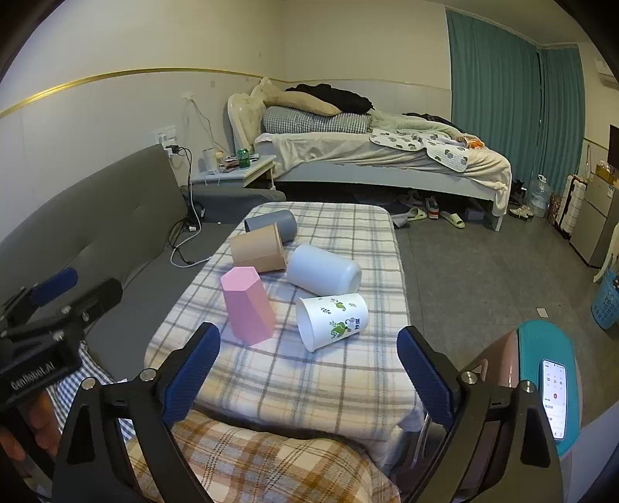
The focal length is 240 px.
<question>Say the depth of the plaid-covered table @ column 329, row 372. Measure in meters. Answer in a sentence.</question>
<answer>That's 0.278 m.</answer>
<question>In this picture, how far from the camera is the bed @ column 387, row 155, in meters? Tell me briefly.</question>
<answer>About 1.454 m from the camera.</answer>
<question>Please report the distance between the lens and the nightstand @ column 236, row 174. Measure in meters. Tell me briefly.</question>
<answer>Roughly 1.216 m.</answer>
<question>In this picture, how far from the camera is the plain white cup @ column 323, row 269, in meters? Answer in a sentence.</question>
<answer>The camera is 0.351 m from the plain white cup @ column 323, row 269.</answer>
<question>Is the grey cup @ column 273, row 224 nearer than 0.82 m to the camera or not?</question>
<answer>yes</answer>
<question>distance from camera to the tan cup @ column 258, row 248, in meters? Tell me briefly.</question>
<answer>0.403 m.</answer>
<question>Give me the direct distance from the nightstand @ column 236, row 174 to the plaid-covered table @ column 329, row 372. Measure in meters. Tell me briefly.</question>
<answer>Around 1.198 m.</answer>
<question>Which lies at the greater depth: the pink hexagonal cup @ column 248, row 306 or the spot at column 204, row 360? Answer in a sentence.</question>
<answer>The pink hexagonal cup @ column 248, row 306 is the more distant one.</answer>
